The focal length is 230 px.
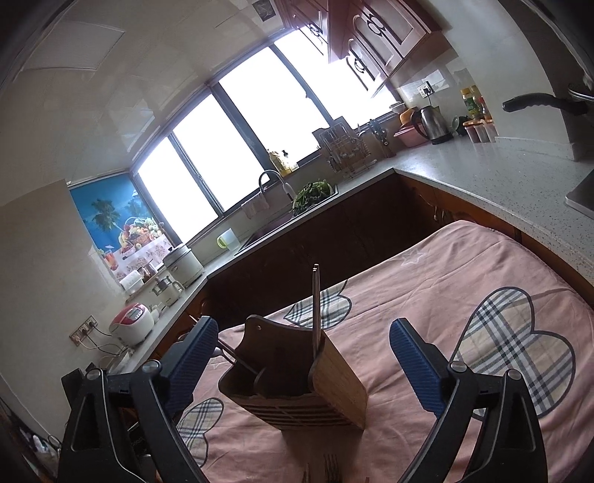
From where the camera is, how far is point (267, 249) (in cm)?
141.0

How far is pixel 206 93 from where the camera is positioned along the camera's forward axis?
1.621 metres

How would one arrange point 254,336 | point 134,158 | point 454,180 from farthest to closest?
1. point 134,158
2. point 454,180
3. point 254,336

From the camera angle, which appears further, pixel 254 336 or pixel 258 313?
pixel 258 313

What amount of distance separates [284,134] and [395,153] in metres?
0.960

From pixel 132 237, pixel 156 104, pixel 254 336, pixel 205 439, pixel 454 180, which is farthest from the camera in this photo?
pixel 132 237

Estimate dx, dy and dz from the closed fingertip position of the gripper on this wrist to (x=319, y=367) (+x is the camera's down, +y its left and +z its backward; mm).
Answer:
(71, -16, -71)

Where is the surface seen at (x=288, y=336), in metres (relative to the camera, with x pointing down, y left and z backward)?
(0.092, 0.015, -0.246)

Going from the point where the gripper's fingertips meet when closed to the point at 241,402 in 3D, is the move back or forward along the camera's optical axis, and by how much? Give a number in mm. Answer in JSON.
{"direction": "forward", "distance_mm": 117}

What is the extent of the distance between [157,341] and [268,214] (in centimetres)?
129.4

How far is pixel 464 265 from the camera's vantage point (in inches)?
13.60

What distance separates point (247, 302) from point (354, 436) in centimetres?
147.1

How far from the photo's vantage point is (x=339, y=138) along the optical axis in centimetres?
143.1

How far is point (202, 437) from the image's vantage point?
0.318 meters

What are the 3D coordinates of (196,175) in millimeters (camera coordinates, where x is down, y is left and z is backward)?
(-784, 1043, -2009)

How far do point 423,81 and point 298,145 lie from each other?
116.2 cm

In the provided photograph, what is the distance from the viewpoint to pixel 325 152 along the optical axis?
1.480 metres

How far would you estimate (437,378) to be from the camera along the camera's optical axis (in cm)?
6.4

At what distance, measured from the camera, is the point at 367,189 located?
3.880 feet

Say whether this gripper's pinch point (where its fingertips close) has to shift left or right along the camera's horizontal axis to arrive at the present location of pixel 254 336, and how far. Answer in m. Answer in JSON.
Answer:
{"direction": "left", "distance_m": 0.059}

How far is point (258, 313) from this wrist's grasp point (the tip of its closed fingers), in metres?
1.592

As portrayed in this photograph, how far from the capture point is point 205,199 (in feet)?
6.948

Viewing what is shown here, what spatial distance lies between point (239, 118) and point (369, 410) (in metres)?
2.179

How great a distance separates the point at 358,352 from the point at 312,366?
0.595ft

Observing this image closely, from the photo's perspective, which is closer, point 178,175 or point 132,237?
point 132,237

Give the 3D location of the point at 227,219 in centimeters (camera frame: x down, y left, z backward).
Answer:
(-31.7, 66.3, -195.8)

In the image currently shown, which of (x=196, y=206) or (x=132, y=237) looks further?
(x=196, y=206)
